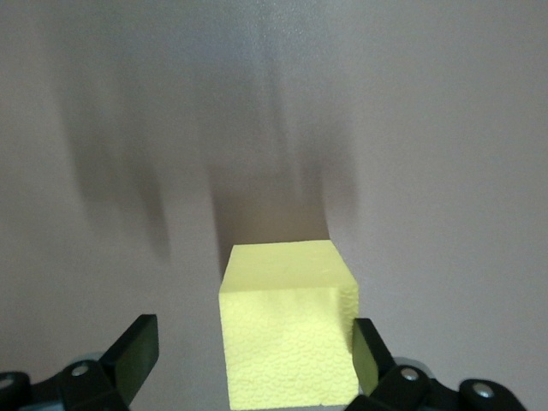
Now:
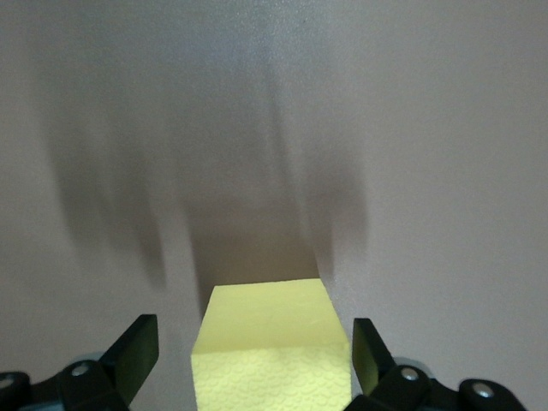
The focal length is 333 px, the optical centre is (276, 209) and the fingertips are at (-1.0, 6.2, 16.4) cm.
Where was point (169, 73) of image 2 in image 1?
[176, 56]
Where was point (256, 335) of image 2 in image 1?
[275, 280]
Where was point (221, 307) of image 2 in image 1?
[242, 260]
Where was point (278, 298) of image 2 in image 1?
[292, 254]
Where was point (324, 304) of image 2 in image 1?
[334, 258]
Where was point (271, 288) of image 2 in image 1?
[286, 246]
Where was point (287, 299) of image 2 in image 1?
[300, 255]
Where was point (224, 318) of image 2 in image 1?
[246, 268]
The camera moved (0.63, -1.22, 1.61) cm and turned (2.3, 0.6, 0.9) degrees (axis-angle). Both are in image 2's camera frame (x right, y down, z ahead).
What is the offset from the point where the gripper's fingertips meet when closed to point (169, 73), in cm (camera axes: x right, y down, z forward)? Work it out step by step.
Match in image 1: (176, 56)
Lens distortion: small
With the camera's turn undone = (176, 56) rotated by (-2.3, -0.6, -0.9) degrees = (172, 73)
Parallax in x = 172 - 169 = 3 px, too small to triangulate
Estimated depth ≈ 16.3 cm
Right of the camera = (x - centre x) × depth / focal length = (169 - 276) × 16.3 / 333 = -5.2 cm
Down from the camera = (y - centre y) × depth / focal length = (73 - 209) × 16.3 / 333 = -6.7 cm
Offset = (right, down, depth) - fingertips = (-5.2, -6.7, 16.3) - (-1.0, 6.2, 16.4) = (-4.2, -12.9, -0.1) cm
If I closed now, would that point be between the fingertips? no
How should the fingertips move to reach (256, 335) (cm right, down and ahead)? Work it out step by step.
Match in image 1: (275, 280)
Lens distortion: small
With the camera's turn undone = (275, 280) rotated by (-2.3, -0.6, -0.9) degrees = (273, 294)
Parallax in y = 294 - 335 = -41 px
Pixels from centre = 294 - 209 = 85 px
Depth = (focal length × move down - pixels from centre × move ahead) / parallax = (333 × (-1.22) - 85 × 1.61) / (-41) = (-406.26 - 136.85) / (-41) = -543.11 / (-41) = 13.2 cm
Right of the camera = (x - centre x) × depth / focal length = (256 - 276) × 13.2 / 333 = -0.8 cm
Down from the camera = (y - centre y) × depth / focal length = (335 - 209) × 13.2 / 333 = 5.0 cm
Offset = (right, down, depth) - fingertips = (-0.8, 5.0, 13.2) - (-1.0, 6.2, 16.4) = (0.2, -1.2, -3.2) cm
If I closed now, would that point be between the fingertips? maybe
